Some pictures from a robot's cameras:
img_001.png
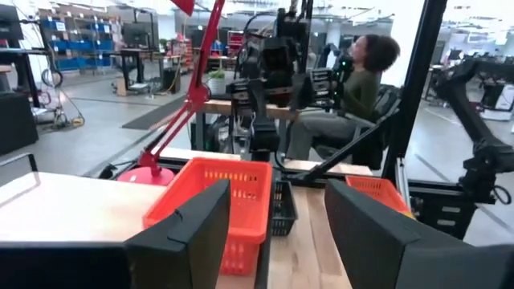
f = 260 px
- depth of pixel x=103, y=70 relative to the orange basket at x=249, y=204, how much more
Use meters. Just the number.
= 4.86
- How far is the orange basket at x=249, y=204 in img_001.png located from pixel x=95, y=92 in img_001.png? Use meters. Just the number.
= 5.90
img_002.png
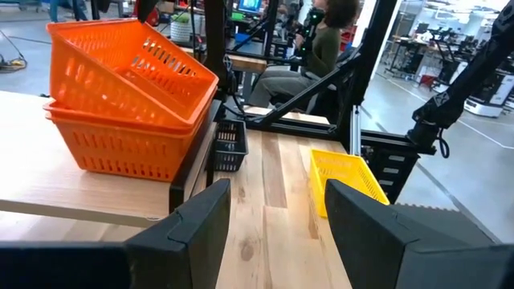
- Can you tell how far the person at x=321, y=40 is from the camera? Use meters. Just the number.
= 1.54
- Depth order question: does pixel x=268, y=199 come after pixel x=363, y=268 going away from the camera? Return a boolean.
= true
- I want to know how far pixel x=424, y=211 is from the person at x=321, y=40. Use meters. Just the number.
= 1.59
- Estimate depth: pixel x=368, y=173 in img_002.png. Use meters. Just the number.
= 0.50
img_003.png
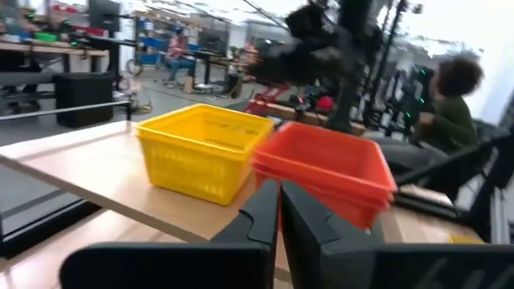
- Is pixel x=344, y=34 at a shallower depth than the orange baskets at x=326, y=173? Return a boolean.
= false
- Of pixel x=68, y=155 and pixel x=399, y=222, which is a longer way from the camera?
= pixel x=399, y=222
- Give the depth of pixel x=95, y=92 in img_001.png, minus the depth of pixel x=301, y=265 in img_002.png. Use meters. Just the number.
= 4.80
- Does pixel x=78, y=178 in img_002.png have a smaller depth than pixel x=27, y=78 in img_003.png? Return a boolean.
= true
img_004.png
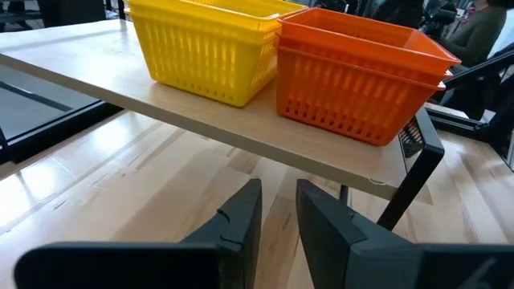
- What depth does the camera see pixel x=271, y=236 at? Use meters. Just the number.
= 0.30
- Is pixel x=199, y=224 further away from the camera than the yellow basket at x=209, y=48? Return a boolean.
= true
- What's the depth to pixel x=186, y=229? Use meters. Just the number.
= 0.29
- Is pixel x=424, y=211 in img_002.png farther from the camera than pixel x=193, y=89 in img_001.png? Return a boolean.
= true
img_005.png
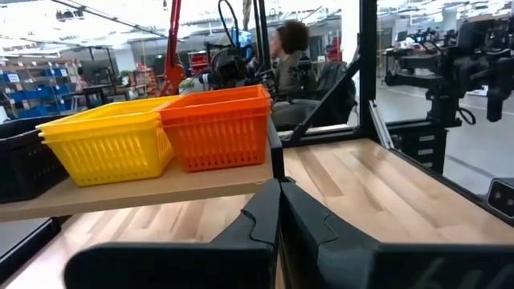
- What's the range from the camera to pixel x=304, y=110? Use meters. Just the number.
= 0.80
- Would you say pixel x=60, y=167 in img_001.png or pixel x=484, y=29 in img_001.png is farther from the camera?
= pixel x=484, y=29 in img_001.png
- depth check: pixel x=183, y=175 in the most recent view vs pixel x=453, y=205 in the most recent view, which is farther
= pixel x=453, y=205 in the most recent view
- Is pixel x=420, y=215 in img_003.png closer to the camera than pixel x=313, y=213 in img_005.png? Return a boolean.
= false
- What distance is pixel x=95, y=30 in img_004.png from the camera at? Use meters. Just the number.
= 0.34
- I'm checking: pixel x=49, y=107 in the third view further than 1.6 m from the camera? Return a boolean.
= true
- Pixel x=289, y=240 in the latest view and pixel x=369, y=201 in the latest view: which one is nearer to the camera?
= pixel x=289, y=240 in the latest view
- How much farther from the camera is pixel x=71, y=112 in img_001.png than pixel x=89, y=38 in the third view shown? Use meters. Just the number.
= 0.52
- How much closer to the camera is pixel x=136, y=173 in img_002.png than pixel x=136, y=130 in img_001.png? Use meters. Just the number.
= 3.25
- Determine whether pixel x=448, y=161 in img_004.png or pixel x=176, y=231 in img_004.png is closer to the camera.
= pixel x=176, y=231 in img_004.png
